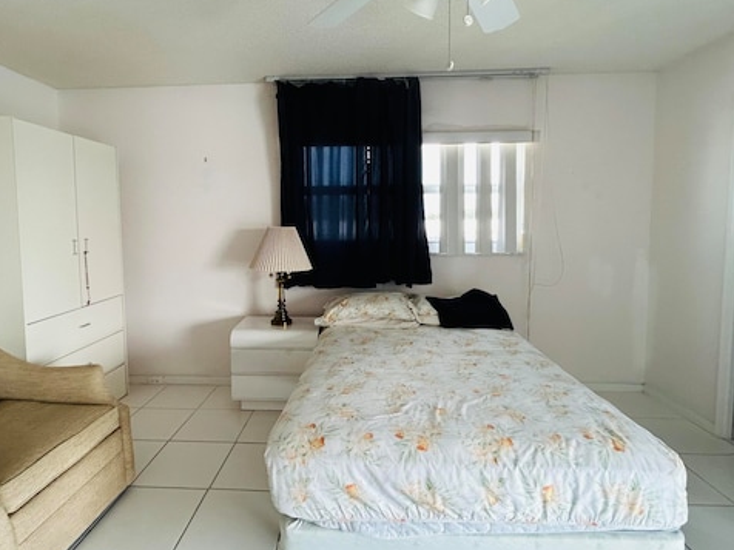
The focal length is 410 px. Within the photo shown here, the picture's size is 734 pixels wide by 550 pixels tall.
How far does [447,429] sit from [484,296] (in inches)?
63.8

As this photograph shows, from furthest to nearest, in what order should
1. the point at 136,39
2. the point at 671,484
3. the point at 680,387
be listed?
1. the point at 680,387
2. the point at 136,39
3. the point at 671,484

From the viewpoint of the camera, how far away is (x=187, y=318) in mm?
3313

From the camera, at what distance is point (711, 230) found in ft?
8.91

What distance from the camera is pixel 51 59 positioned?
2472 mm

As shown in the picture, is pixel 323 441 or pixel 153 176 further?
pixel 153 176

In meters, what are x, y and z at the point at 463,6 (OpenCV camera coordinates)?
(0.49, -1.39, 2.07)

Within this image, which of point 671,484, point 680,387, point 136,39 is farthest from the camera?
point 680,387

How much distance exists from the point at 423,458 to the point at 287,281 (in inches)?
78.2

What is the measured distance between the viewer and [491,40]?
2.48 meters

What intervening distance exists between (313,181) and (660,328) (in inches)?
110

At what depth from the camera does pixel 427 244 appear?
10.4ft

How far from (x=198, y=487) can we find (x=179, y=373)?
4.77 feet

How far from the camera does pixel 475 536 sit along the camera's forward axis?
148 centimetres

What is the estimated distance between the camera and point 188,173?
10.4 ft

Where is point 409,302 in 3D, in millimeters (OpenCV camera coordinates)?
(285, 183, 2926)

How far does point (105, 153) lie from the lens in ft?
9.12

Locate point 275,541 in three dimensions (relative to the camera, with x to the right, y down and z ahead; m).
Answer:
(-0.40, 1.13, 1.81)

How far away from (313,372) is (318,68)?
2.15 meters

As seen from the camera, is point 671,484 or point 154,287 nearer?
point 671,484

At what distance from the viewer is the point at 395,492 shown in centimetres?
141

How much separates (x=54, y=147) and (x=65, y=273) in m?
0.78

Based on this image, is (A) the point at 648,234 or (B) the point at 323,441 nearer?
(B) the point at 323,441
